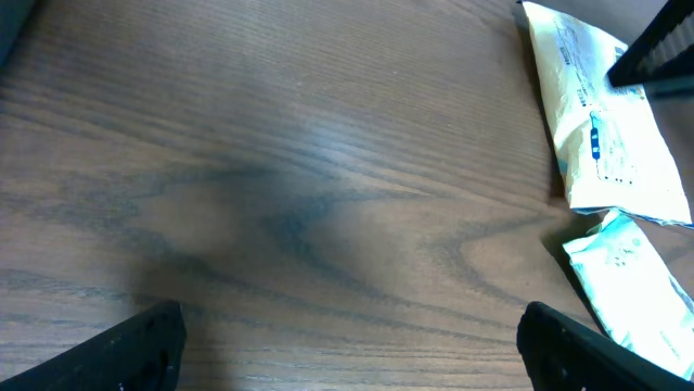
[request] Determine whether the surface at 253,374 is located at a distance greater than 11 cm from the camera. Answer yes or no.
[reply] Yes.
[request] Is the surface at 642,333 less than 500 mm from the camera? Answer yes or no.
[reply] Yes.
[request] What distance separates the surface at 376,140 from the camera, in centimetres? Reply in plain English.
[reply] From where the picture was taken, the surface at 376,140 is about 24.6 cm away.
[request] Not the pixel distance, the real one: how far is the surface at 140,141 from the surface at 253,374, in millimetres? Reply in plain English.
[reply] The 3D distance between the surface at 140,141 and the surface at 253,374 comes to 137 mm.
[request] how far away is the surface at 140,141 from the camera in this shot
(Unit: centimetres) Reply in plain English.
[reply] Looking through the camera, the surface at 140,141 is about 19.1 cm away.
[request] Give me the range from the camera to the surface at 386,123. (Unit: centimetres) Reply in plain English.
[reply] Seen from the camera, the surface at 386,123 lies at a depth of 25.3 cm.
